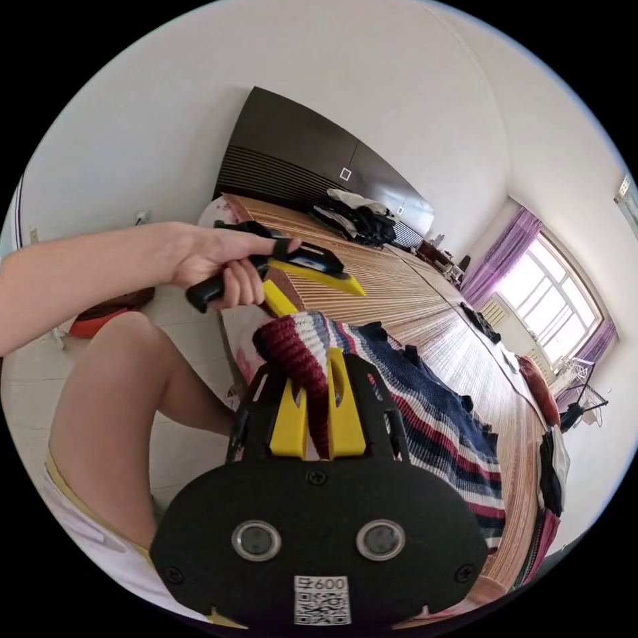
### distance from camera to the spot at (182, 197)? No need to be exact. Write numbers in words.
ninety-eight centimetres

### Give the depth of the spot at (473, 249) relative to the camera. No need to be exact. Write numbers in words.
three hundred ninety centimetres

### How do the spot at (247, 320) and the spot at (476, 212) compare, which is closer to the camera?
the spot at (247, 320)

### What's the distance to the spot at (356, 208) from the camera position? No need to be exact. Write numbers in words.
one hundred thirteen centimetres

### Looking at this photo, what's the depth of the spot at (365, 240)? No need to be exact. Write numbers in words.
one hundred twenty-two centimetres

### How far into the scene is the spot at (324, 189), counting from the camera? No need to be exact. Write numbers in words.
one hundred thirty-five centimetres

